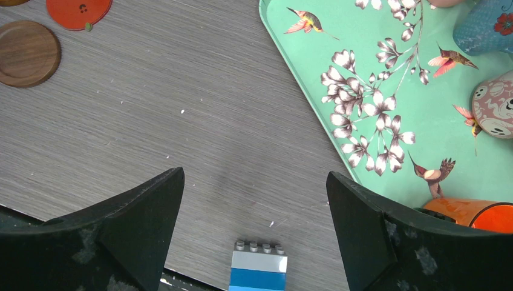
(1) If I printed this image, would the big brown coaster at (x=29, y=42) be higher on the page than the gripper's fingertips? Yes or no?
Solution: yes
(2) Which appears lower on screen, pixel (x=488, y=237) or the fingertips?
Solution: pixel (x=488, y=237)
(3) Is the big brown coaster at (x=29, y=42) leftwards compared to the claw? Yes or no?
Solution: yes
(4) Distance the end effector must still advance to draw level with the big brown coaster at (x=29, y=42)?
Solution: roughly 23.6 cm
